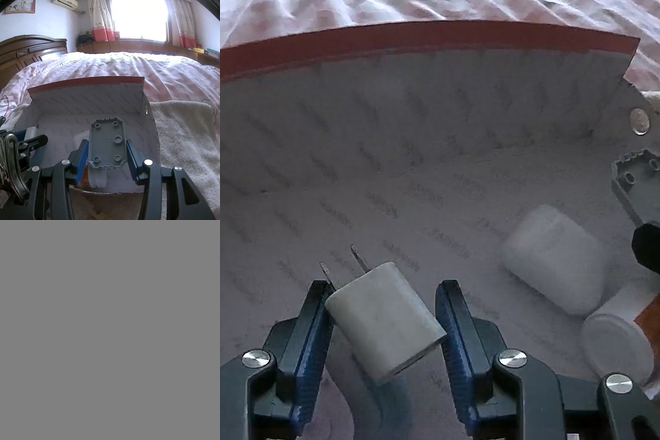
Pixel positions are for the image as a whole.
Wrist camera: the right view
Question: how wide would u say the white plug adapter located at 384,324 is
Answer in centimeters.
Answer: Approximately 2.4 centimeters

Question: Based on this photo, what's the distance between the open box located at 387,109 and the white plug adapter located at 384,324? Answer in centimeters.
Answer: Approximately 11.5 centimeters

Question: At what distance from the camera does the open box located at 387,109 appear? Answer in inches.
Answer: Approximately 7.0 inches

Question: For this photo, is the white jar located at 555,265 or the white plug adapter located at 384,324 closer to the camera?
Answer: The white plug adapter

